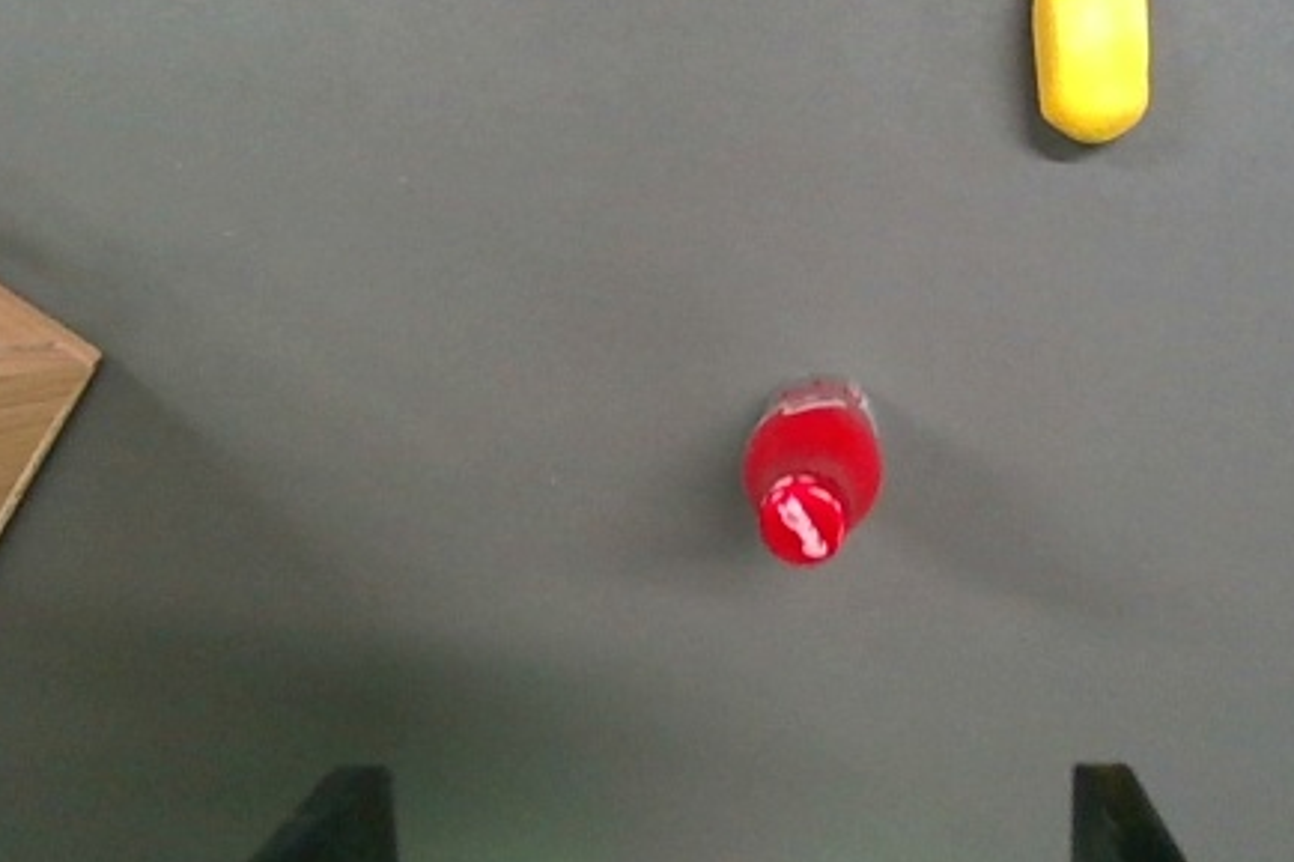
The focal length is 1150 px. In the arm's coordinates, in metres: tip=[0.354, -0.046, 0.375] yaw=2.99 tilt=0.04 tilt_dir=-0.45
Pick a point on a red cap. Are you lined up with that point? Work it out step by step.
Red cap: pixel (800, 511)
Where the gripper would land: (787, 488)
Error right in the image ≈ 0.003 m
Error up in the image ≈ -0.008 m
Image right, in the arm's axes = (cos(yaw), sin(yaw)) = (cos(2.99), sin(2.99)) = (-0.989, 0.151)
Image up, in the arm's axes = (-sin(yaw), cos(yaw)) = (-0.151, -0.989)
Move = error right · image right + error up · image up = 0.003 · (-0.989, 0.151) + (-0.008) · (-0.151, -0.989) = (-0.002, 0.008) m
New position = tip + move = (0.354, -0.046) + (-0.002, 0.008) = (0.352, -0.038) m
Distance to move = √((-0.002)² + 0.008²) = 0.008 m
Lined up (within 0.02 m)? 0.008 < 0.02, so yes
